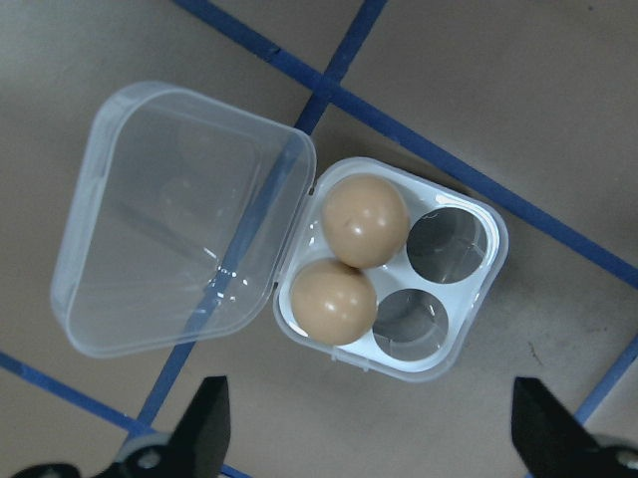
Q: Should the robot plan a wider path for the small white egg tray @ [462, 298] than for the brown egg @ [333, 298]?
A: yes
Q: With the small white egg tray @ [462, 298] in the right hand and the brown egg @ [333, 298] in the left, each pinched across its width, which hand has the smaller gap between its fingers, left arm or right arm?
A: left arm
